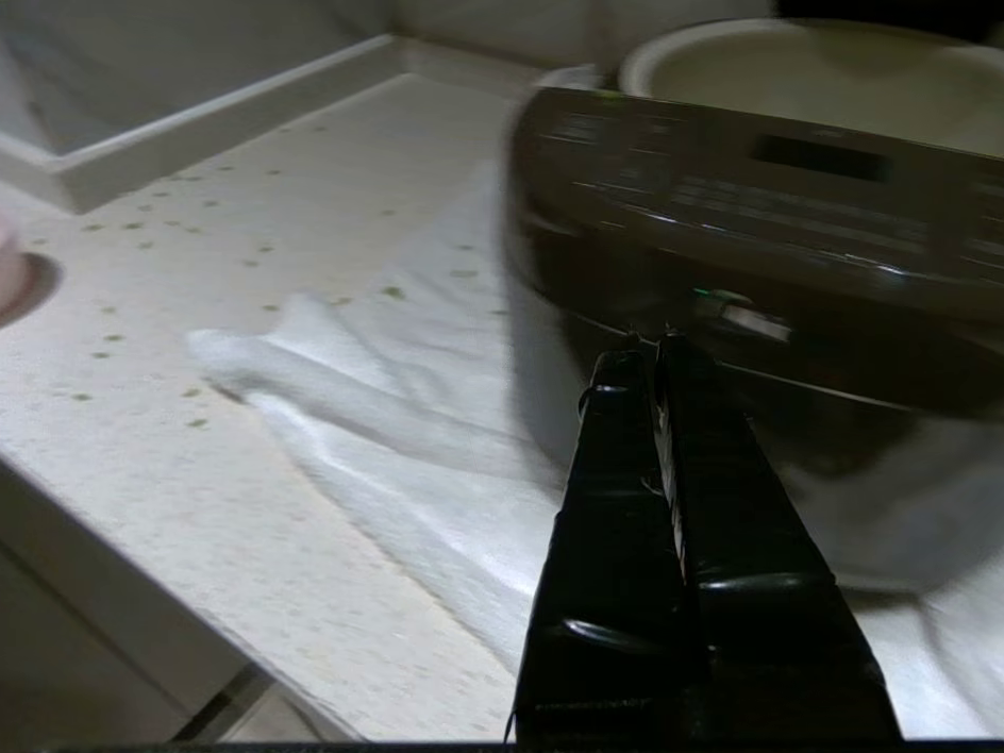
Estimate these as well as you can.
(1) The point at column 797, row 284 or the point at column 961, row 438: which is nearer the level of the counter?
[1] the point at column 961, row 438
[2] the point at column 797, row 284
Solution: 1
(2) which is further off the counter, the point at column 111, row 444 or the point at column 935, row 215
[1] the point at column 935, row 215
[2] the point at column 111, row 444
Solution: 1
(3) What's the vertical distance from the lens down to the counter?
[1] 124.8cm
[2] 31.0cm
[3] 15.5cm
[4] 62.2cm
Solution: 2
